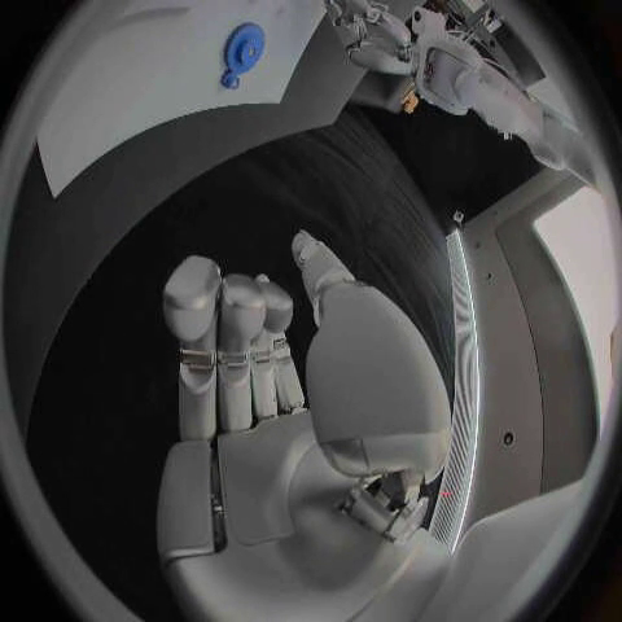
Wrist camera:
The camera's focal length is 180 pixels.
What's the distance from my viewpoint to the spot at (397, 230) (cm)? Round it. around 124 centimeters
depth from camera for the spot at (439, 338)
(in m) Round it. around 1.27 meters
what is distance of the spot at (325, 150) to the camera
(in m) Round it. around 1.01 meters
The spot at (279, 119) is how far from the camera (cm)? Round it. around 31 centimeters
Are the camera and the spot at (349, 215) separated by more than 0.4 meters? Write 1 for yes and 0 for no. 1
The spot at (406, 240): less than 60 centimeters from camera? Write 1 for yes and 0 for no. 0
